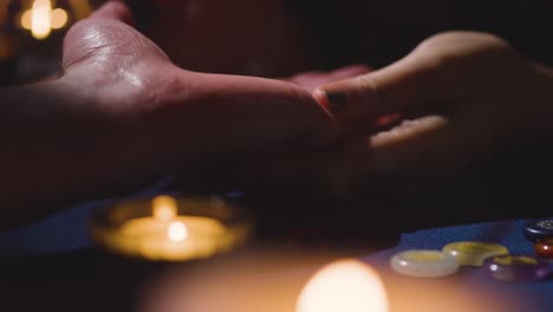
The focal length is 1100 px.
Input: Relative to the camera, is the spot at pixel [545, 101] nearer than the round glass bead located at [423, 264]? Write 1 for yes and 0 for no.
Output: 0
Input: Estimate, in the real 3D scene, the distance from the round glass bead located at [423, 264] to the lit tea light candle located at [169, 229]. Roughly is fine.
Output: around 12 centimeters
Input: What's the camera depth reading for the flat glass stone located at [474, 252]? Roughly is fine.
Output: around 53 centimeters
